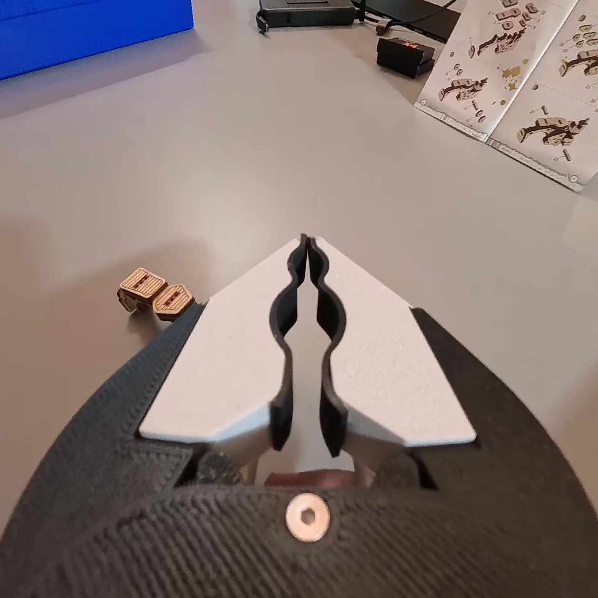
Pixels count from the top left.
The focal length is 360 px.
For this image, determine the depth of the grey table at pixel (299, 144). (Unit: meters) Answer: roughly 0.313 m
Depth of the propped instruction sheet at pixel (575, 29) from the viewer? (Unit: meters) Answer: roughly 0.251 m
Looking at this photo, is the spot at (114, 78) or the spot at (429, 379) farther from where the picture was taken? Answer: the spot at (114, 78)
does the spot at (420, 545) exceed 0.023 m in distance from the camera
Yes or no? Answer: yes
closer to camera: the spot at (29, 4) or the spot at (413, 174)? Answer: the spot at (413, 174)
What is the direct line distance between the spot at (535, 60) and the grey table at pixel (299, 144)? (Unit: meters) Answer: roughly 0.207 m
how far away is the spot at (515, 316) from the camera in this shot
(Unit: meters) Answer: roughly 0.215 m
